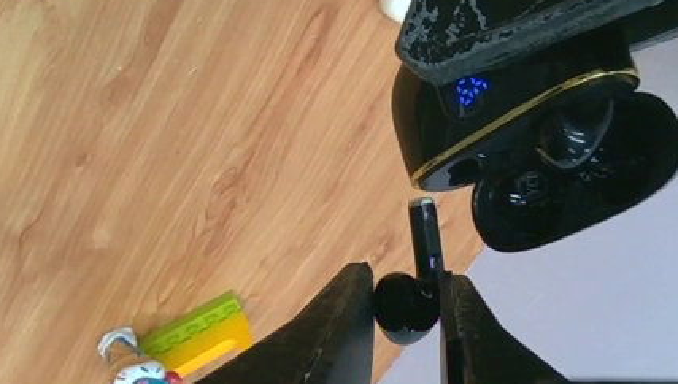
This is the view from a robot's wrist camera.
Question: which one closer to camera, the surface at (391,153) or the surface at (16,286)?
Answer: The surface at (16,286)

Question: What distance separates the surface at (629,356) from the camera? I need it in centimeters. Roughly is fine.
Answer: 60 cm

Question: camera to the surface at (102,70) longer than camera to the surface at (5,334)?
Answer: No

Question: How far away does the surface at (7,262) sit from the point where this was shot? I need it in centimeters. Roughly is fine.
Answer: 44 cm

